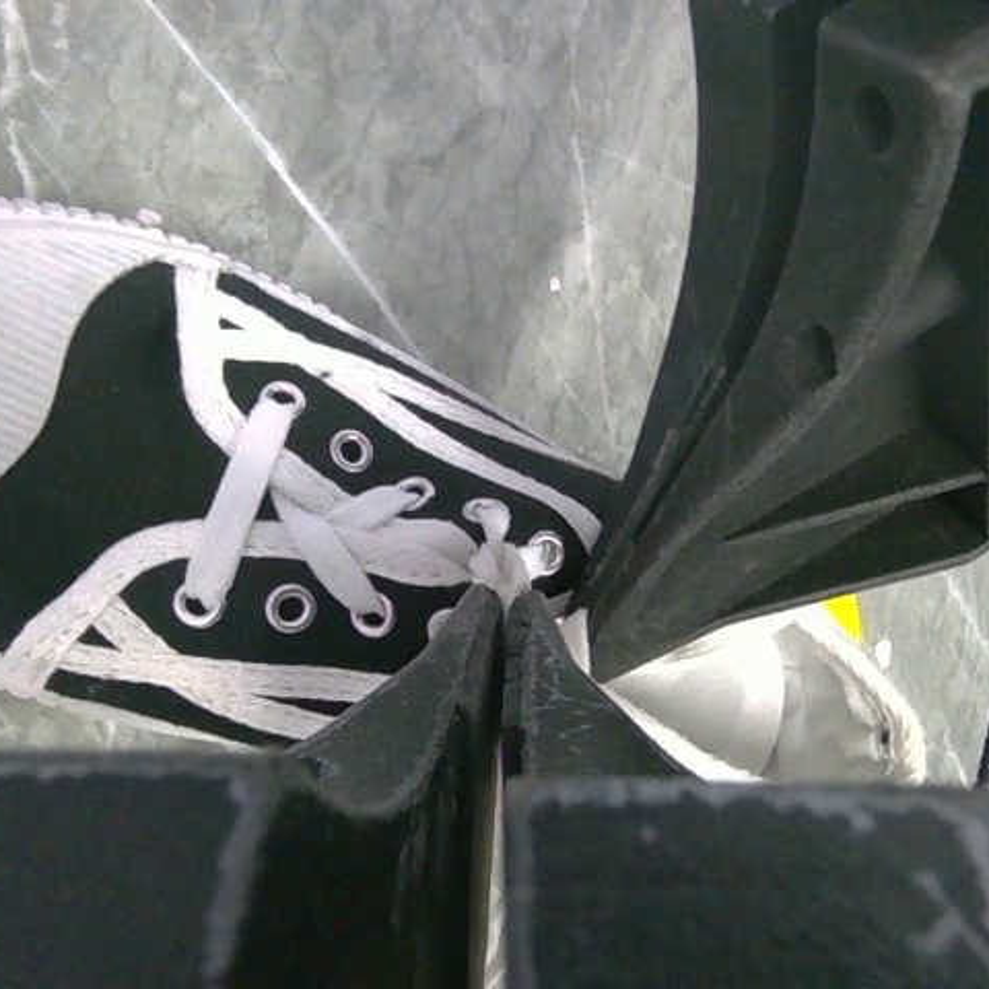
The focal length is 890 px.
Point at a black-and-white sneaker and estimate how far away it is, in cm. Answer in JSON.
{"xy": [48, 448], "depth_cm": 15.2}
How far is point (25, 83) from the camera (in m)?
0.187
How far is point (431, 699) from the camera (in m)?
0.096
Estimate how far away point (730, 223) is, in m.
0.134
